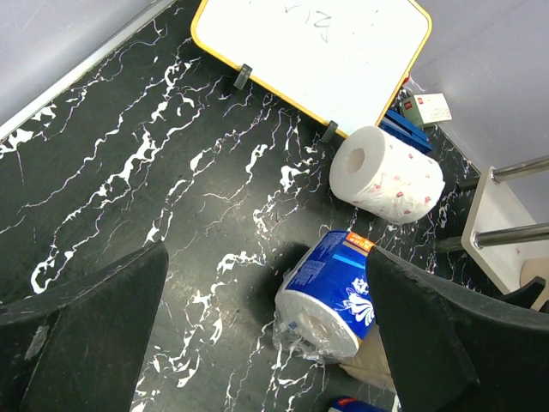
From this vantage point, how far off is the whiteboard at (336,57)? I'd estimate 45.8 centimetres.
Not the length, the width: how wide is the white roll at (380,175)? About 10.0 centimetres across.
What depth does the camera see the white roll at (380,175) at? 41.7 centimetres from the camera.
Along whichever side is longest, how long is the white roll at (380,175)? It measures roughly 15.2 centimetres.
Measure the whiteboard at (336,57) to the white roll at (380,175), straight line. I get 17.7 centimetres.
